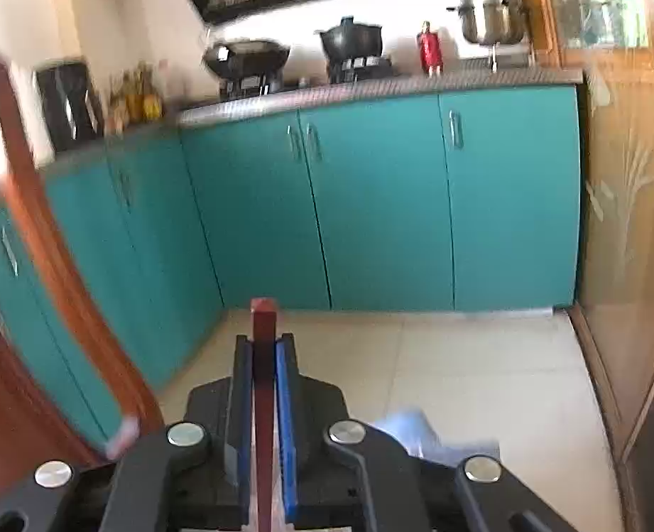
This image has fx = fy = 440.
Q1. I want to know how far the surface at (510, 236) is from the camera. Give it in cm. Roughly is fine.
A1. 125

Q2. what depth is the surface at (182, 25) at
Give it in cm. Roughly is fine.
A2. 162

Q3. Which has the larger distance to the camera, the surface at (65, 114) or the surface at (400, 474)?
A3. surface at (65, 114)

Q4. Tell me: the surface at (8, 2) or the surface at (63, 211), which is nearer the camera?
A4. surface at (63, 211)

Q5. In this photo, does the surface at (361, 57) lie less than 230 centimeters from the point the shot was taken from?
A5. yes

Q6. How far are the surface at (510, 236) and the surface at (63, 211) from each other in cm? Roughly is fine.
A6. 124

